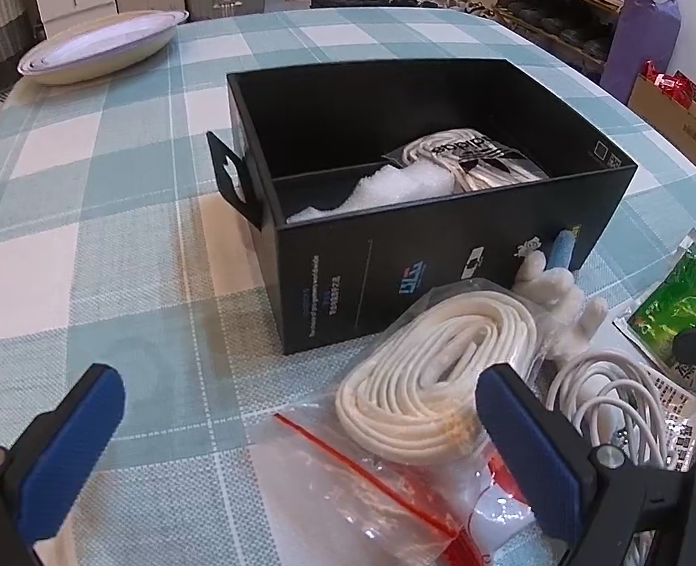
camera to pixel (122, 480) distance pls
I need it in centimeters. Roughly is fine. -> 13 cm
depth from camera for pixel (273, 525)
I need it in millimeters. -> 131 mm
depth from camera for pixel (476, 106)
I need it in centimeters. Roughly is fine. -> 25 cm
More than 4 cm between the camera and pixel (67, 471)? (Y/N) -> Y
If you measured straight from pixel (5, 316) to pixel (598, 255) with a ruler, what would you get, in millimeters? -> 343 mm
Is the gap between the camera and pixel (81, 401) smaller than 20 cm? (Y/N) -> Y
